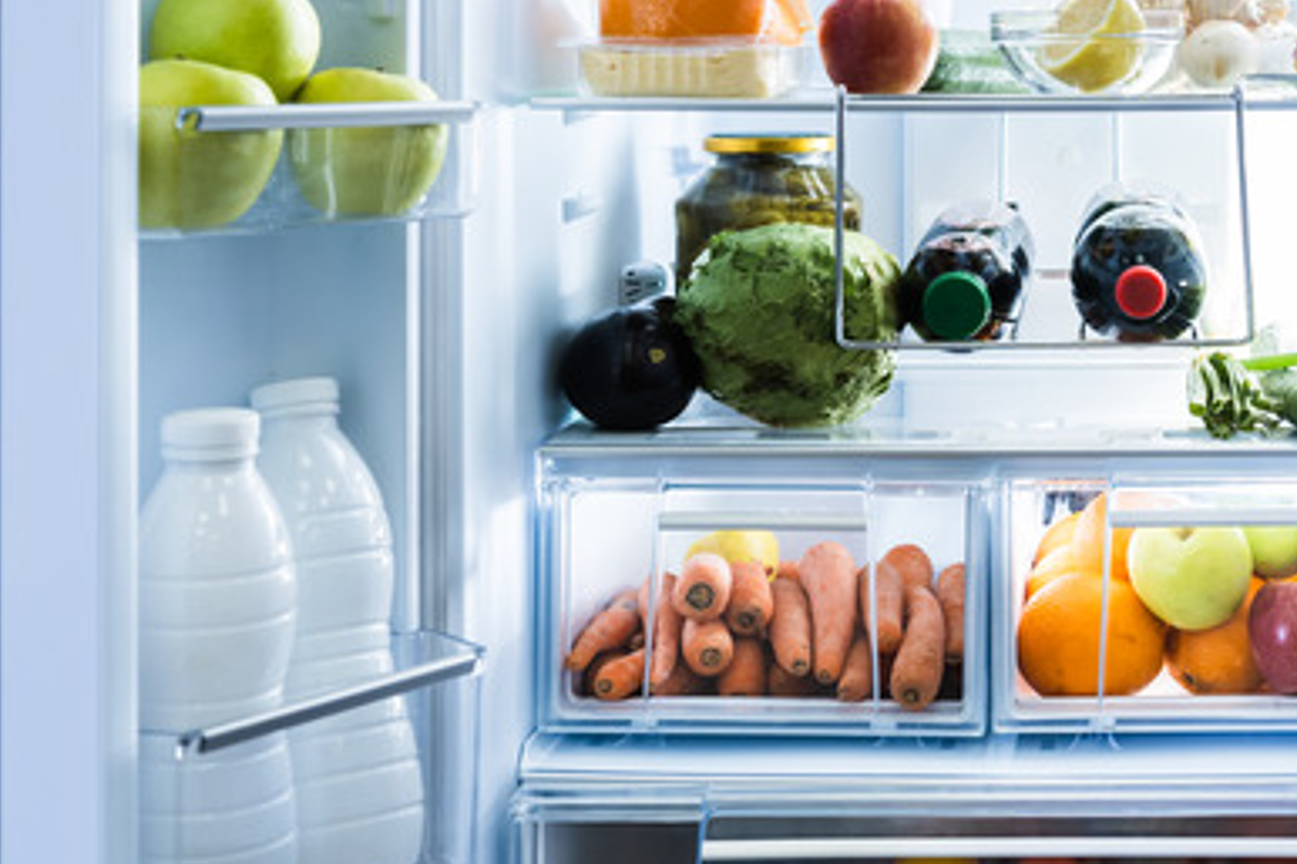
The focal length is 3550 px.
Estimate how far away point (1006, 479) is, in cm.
219.0
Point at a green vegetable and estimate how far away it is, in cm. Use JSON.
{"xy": [791, 324], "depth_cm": 217.6}
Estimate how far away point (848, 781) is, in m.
2.143
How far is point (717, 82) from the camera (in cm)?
216.3
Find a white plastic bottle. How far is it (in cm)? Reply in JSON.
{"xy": [213, 684], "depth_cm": 173.7}
